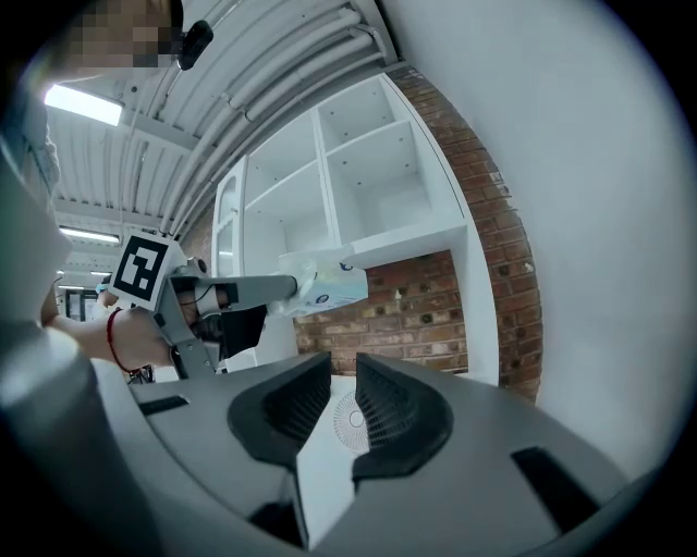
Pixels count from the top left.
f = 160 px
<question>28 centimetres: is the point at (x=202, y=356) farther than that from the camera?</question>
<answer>no</answer>
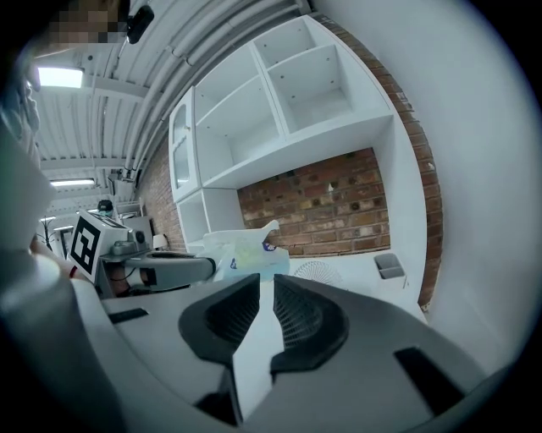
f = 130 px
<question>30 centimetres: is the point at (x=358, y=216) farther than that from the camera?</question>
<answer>yes</answer>
